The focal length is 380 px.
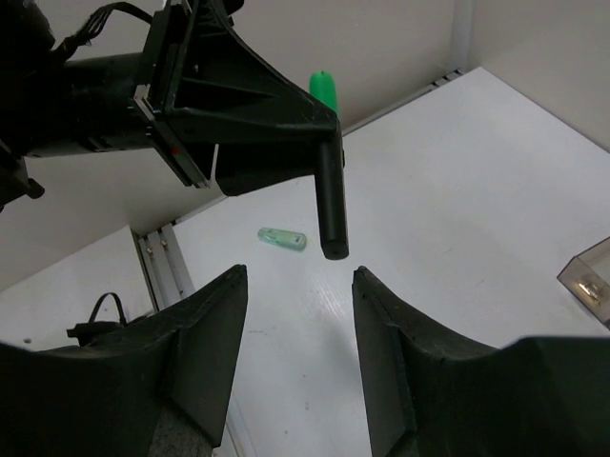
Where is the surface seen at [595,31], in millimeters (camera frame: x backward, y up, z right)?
(-533, 279, 405)

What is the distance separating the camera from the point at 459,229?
1.911 ft

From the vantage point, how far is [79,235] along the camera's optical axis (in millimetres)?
663

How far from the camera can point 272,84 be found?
195 millimetres

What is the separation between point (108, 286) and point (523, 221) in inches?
27.01

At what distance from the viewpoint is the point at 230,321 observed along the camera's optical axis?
0.391 ft

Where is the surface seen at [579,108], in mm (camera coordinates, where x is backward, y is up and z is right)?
(-615, 196, 443)

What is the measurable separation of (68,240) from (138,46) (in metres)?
0.375

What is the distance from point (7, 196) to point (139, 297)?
1.390ft

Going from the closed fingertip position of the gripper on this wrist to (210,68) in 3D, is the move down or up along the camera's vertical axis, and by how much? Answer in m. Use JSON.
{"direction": "up", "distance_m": 0.106}

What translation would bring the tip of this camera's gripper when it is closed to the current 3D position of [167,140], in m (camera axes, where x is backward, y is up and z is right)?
(-0.044, 0.063, -0.070)

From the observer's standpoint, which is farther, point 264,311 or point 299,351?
point 264,311

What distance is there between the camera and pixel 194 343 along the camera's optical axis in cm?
8.5

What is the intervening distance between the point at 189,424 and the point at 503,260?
554 millimetres

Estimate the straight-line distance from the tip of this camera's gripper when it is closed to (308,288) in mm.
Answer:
433

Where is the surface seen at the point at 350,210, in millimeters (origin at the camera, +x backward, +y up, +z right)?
(-637, 25, 63)

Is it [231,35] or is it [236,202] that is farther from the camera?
[236,202]

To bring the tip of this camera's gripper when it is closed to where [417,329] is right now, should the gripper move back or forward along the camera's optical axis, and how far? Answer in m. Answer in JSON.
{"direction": "back", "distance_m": 0.066}

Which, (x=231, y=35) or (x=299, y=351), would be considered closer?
(x=231, y=35)

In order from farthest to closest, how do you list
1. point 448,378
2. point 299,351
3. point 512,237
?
point 512,237
point 299,351
point 448,378

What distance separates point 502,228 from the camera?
0.572 meters

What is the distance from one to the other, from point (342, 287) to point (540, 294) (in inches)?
10.80

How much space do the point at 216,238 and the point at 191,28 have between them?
0.486m

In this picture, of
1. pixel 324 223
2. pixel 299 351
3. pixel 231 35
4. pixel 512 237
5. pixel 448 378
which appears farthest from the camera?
pixel 512 237

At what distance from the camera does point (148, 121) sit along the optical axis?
0.604 ft

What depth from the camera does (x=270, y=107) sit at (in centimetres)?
18.7

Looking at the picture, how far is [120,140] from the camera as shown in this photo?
0.223 meters
